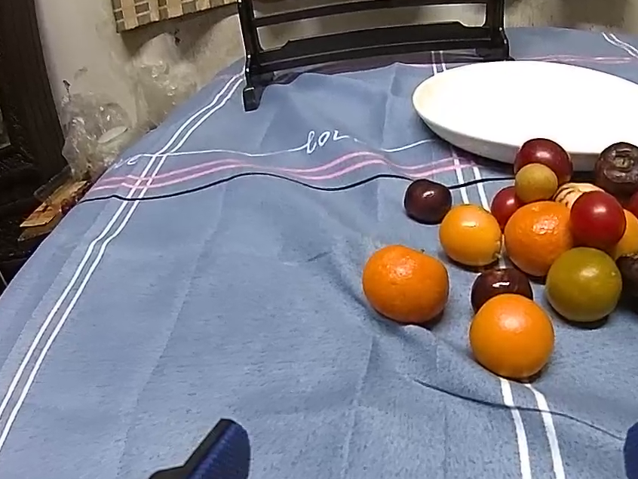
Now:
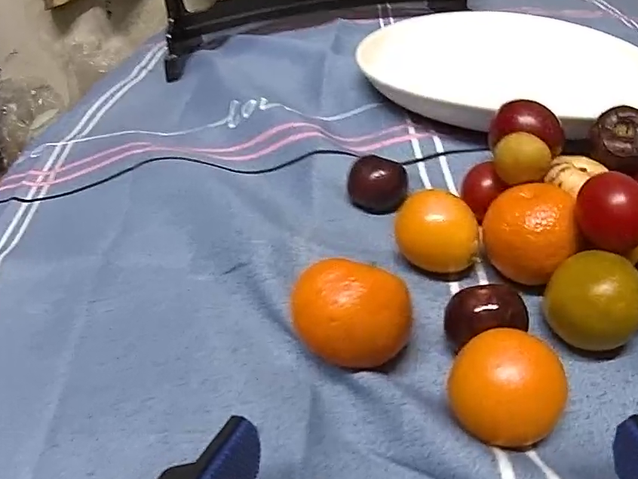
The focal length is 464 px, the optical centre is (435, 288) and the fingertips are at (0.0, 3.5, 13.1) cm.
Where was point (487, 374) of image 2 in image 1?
[495, 320]
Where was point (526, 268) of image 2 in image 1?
[534, 262]
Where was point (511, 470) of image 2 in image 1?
[509, 388]
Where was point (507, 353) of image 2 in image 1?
[509, 307]
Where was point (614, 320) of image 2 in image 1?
[592, 295]
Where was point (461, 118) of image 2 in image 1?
[497, 153]
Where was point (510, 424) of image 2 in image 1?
[510, 357]
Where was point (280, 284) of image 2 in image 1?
[352, 268]
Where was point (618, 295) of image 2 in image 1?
[595, 277]
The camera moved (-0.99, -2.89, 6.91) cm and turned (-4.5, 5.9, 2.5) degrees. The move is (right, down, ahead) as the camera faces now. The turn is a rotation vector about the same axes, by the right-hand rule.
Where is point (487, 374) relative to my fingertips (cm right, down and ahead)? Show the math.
In image 1: (495, 320)
Lens distortion: small
Without the rotation = (495, 320) rotated by (4.5, -5.9, -2.5) degrees = (447, 282)
Disparity in y = 282 - 374 = -92 px
Pixels from centre = 282 - 288 = -6 px
Depth = (focal length · move down - pixels from centre · move ahead) / disparity = (464 · (-2.89) - (-6) · 6.91) / (-92) = (-1340.96 - (-41.46)) / (-92) = -1299.5 / (-92) = 14.1 cm
Right of the camera = (x - centre x) · depth / focal length = (487 - 435) · 14.1 / 464 = 1.6 cm
Down from the camera = (y - centre y) · depth / focal length = (374 - 288) · 14.1 / 464 = 2.6 cm
From the fingertips = (right, down, depth) - fingertips = (1.6, 2.6, 14.1) - (0.0, 3.5, 13.1) = (1.6, -0.9, 1.0) cm
Between the fingers? maybe
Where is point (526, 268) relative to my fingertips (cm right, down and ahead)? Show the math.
In image 1: (534, 262)
Lens distortion: small
Without the rotation = (534, 262) rotated by (4.5, -5.9, -2.5) degrees = (484, 223)
Disparity in y = 223 - 268 = -45 px
Pixels from centre = 223 - 288 = -65 px
Depth = (focal length · move down - pixels from centre · move ahead) / disparity = (464 · (-2.89) - (-65) · 6.91) / (-45) = (-1340.96 - (-449.15)) / (-45) = -891.81 / (-45) = 19.8 cm
Right of the camera = (x - centre x) · depth / focal length = (526 - 435) · 19.8 / 464 = 3.9 cm
Down from the camera = (y - centre y) · depth / focal length = (268 - 288) · 19.8 / 464 = -0.9 cm
From the fingertips = (right, down, depth) - fingertips = (3.9, -0.9, 19.8) - (0.0, 3.5, 13.1) = (3.9, -4.4, 6.7) cm
Between the fingers? no
